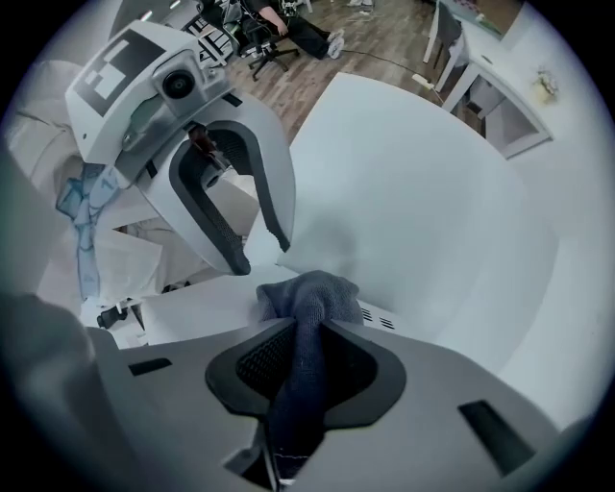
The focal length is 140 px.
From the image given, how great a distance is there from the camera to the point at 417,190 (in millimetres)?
237

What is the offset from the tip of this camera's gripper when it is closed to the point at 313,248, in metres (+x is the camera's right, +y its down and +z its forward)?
(0.023, -0.051, 0.194)

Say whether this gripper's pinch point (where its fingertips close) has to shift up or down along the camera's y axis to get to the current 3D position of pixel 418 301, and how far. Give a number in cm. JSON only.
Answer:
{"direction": "down", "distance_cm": 6.0}

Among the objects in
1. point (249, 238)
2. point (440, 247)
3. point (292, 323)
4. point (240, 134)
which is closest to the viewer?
point (240, 134)

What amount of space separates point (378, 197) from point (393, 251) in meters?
0.11

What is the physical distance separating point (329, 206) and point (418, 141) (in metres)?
0.25

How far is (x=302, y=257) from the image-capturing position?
1.009 ft

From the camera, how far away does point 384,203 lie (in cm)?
25.7

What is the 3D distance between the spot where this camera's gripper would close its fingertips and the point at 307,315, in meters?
0.008

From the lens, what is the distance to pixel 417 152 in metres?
0.23

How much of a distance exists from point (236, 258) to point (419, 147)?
15.03 inches

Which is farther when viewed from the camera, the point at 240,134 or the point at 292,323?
the point at 292,323

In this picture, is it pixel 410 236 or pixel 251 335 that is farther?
pixel 410 236

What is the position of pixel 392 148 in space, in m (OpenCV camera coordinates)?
(0.178, -0.205, 0.240)

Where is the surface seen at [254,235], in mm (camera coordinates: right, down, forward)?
(-124, -28, 335)

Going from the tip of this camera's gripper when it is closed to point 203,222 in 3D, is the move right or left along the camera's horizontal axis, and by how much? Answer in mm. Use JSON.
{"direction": "left", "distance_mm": 59}

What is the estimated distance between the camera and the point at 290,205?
0.09 m

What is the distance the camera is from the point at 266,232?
326 millimetres

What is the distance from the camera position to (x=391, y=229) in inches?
10.15

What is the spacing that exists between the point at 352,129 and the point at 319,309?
1.153 feet

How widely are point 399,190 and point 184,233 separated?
32.8 centimetres

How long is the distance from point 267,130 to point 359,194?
237 mm

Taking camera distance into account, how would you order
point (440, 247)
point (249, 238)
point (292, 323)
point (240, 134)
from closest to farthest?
point (240, 134)
point (292, 323)
point (440, 247)
point (249, 238)

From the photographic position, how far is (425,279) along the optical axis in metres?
0.25

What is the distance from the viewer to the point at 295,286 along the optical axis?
128 millimetres

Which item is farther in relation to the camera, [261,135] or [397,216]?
[397,216]

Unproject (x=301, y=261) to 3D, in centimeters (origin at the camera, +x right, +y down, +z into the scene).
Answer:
(-1.1, 3.0, 30.9)
